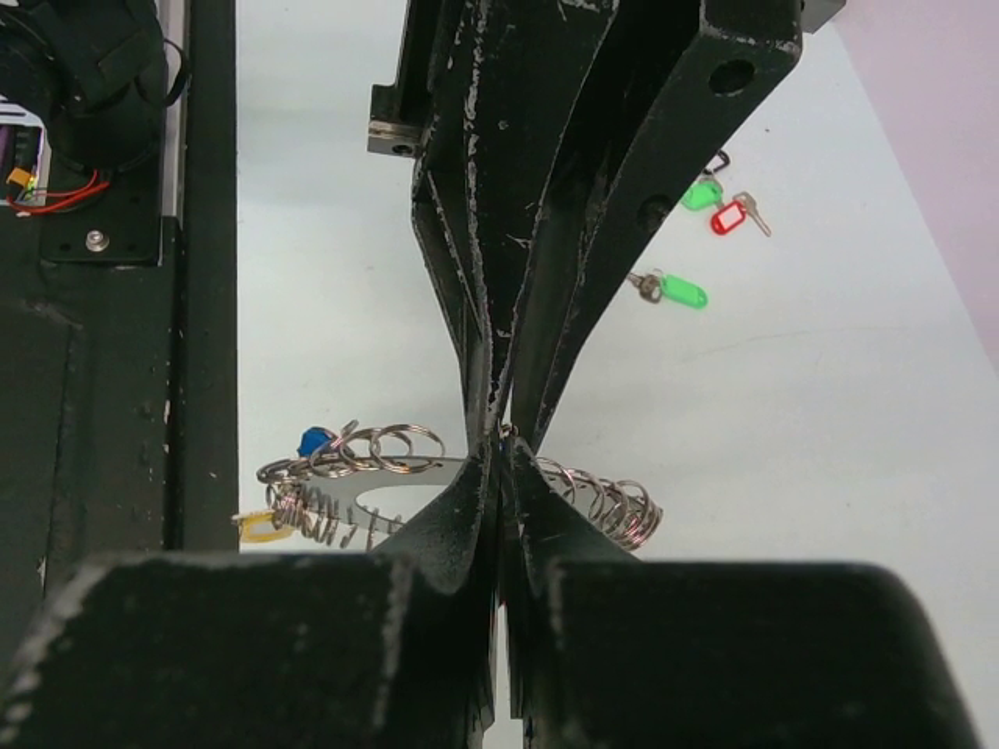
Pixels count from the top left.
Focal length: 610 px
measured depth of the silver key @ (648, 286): 532 mm.
